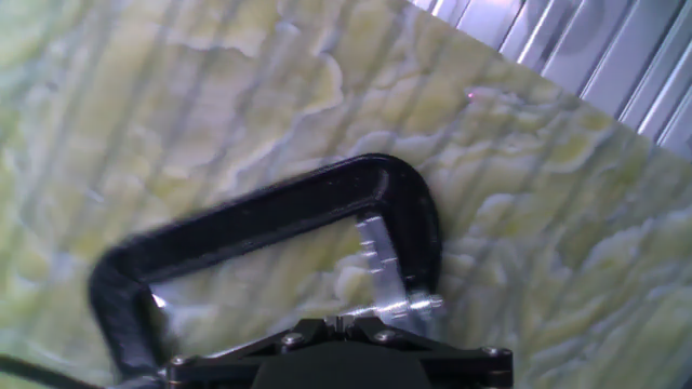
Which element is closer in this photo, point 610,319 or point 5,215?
point 5,215

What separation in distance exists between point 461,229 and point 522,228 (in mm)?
52

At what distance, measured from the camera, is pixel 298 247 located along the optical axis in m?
0.415

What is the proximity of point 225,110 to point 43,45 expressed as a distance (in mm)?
145

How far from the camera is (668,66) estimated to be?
39.8 centimetres

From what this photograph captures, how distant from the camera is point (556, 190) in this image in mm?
411

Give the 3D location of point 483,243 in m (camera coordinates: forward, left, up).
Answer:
(0.418, -0.115, -0.046)

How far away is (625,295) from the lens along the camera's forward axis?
1.412 feet

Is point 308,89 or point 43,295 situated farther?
point 43,295

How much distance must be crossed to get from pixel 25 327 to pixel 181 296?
138 mm

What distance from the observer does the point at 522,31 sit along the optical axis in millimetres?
389

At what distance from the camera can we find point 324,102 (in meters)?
0.392

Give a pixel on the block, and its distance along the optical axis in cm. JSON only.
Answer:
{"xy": [409, 308], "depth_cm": 34.2}

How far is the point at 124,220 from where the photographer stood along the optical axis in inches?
15.97

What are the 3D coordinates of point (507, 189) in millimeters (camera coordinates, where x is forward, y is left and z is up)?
(410, -133, 0)

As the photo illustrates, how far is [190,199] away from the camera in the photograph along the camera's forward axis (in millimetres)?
404

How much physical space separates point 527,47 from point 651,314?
261 mm
